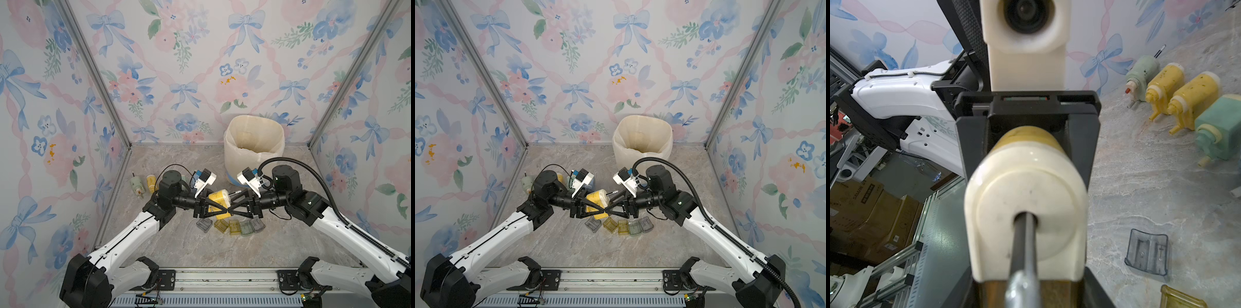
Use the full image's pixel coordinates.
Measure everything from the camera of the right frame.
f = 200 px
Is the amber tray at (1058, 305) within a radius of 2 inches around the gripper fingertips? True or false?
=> true
